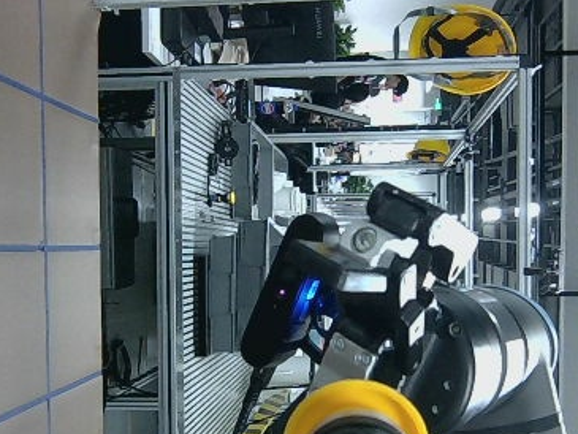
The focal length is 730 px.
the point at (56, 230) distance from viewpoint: 122.5 centimetres
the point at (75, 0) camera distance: 133.8 centimetres
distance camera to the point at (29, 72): 114.6 centimetres
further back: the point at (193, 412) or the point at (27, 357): the point at (193, 412)
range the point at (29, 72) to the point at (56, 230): 25.4 centimetres
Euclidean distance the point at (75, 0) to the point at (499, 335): 116.7 centimetres
